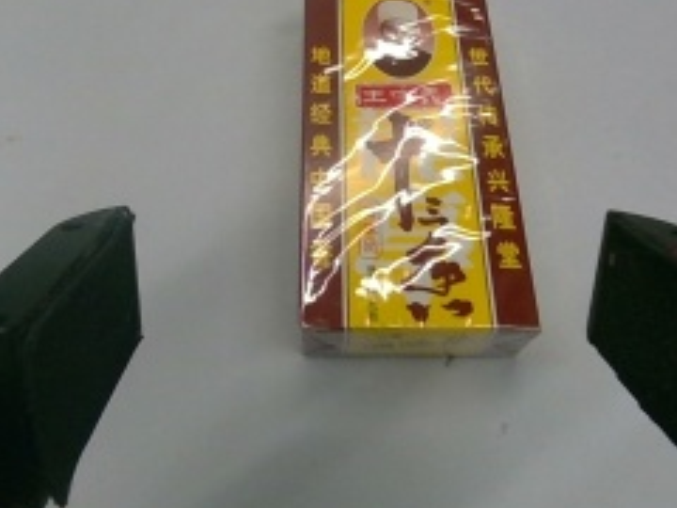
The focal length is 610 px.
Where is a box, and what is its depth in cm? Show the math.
Position in the image: (416, 246)
Endpoints: (303, 165), (511, 165)
Apparent size = 511 - 303 = 208 px
Real size: about 5.7 cm
Distance = focal length * real size / apparent size = 610 * 5.7 / 208 = 16.7 cm
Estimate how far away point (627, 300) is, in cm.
9.0
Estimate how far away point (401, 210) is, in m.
0.160
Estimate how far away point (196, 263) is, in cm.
18.0
